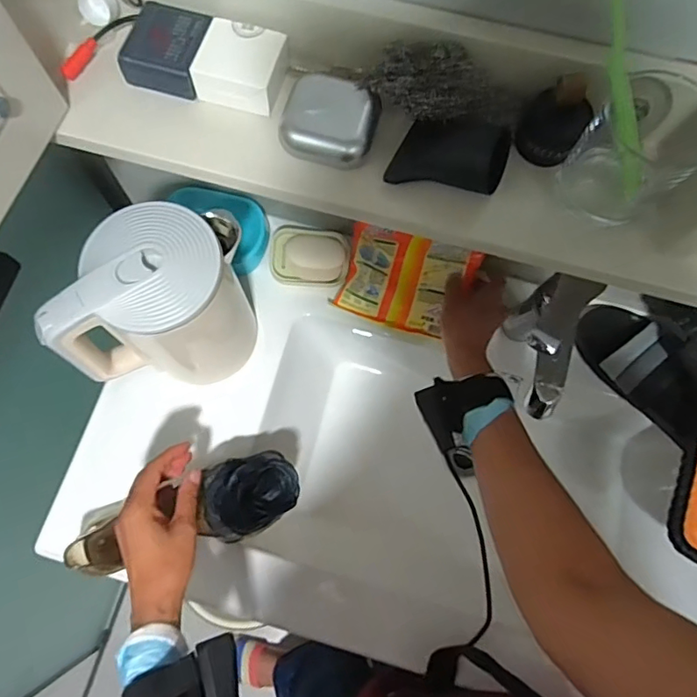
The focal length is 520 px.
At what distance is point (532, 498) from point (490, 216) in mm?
242

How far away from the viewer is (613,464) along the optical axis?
0.802 m

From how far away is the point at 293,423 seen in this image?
2.450 feet

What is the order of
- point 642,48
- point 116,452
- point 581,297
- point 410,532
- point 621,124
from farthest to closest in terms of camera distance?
1. point 410,532
2. point 116,452
3. point 581,297
4. point 642,48
5. point 621,124

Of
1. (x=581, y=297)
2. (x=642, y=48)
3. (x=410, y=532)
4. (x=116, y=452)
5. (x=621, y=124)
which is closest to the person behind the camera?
(x=621, y=124)

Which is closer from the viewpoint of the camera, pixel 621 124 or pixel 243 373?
pixel 621 124

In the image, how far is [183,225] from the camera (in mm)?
468

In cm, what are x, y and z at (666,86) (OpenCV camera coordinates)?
(22.1, -18.3, 36.6)

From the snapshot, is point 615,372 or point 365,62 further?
point 615,372

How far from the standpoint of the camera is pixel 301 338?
714 mm

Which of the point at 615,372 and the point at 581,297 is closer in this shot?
the point at 581,297

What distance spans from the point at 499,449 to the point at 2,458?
0.583 m

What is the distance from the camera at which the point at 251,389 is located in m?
0.681

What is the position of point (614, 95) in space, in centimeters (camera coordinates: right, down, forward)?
(16.4, -15.7, 32.4)

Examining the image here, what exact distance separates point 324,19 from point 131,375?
0.472 meters

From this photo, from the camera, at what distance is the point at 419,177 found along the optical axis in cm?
38.1

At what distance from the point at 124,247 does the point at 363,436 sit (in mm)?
449

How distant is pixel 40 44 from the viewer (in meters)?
0.396

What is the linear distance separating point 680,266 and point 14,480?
2.424ft

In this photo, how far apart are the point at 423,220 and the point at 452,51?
0.119 meters

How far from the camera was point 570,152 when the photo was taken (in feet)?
1.299

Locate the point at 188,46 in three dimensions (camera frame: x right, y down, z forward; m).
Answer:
(-0.122, -0.231, 0.381)

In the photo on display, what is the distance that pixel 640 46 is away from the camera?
0.384 m
